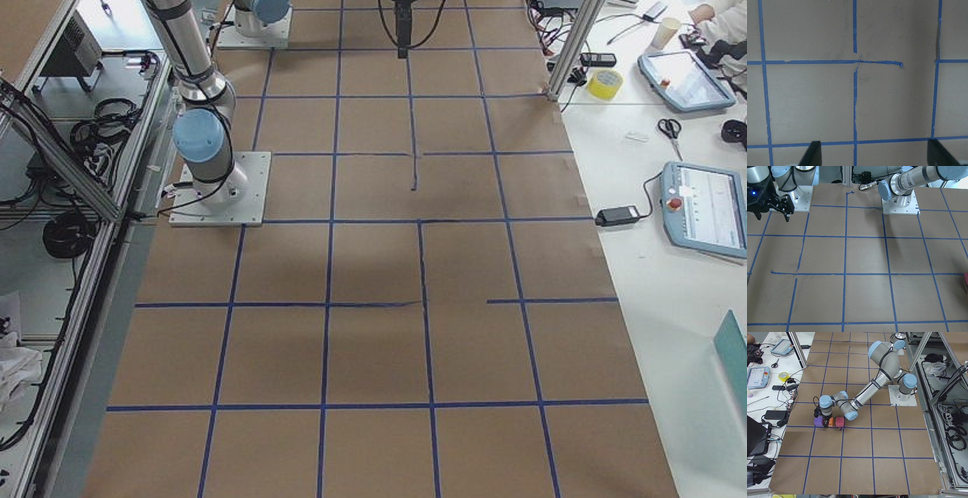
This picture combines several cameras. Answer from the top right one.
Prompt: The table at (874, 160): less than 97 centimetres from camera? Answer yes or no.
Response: yes

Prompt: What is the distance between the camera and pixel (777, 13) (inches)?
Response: 17.8 inches

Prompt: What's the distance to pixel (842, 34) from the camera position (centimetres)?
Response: 47.2 centimetres

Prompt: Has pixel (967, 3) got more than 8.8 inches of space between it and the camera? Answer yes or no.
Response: yes

